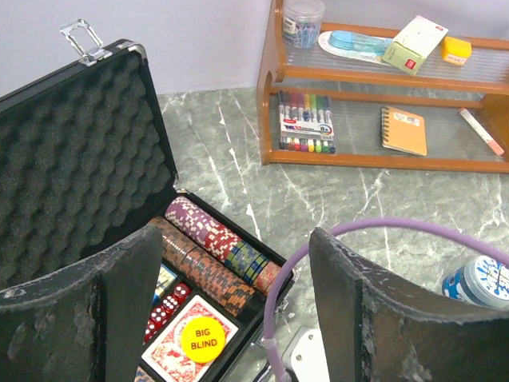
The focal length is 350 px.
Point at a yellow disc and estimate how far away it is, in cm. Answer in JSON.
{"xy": [204, 338], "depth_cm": 38.2}
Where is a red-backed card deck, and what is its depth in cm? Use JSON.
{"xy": [164, 356], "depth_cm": 37.5}
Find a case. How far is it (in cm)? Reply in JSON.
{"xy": [44, 174], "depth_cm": 33.2}
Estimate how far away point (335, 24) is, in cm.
56.4
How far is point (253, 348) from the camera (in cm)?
41.0
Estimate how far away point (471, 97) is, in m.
0.726
